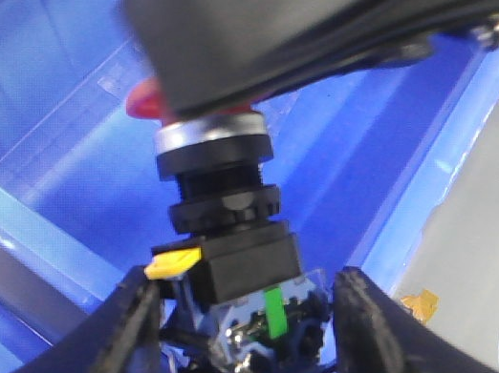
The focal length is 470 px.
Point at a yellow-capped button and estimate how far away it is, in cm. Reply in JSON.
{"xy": [169, 265], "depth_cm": 10.4}
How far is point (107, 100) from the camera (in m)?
0.441
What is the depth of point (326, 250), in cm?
39.1
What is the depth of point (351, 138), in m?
0.441
